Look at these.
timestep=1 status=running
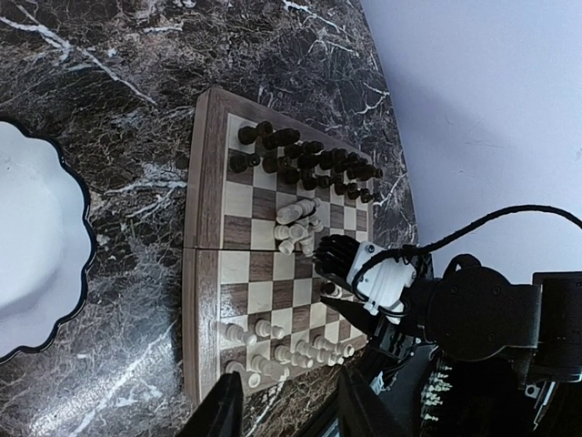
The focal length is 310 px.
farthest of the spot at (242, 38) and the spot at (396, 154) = the spot at (396, 154)
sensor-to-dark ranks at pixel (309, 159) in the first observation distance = 33 cm
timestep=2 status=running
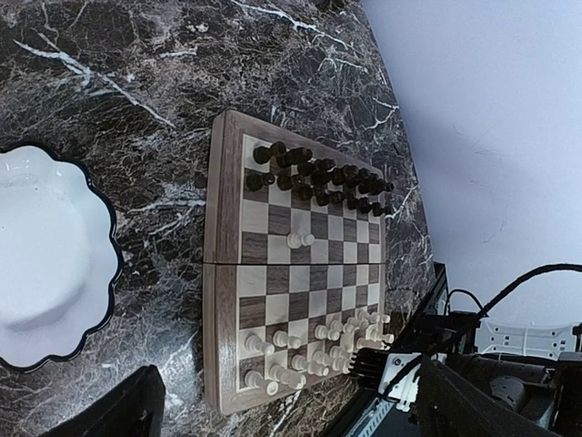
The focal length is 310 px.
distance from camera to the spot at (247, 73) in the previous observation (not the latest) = 32 cm
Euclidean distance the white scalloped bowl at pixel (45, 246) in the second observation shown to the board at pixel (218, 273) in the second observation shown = 14 cm
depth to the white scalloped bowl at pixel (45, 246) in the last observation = 18 cm
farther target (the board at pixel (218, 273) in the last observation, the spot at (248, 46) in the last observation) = the spot at (248, 46) in the last observation
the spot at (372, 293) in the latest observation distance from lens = 42 cm
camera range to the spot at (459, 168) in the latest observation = 63 cm
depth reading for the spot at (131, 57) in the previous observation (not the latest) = 22 cm
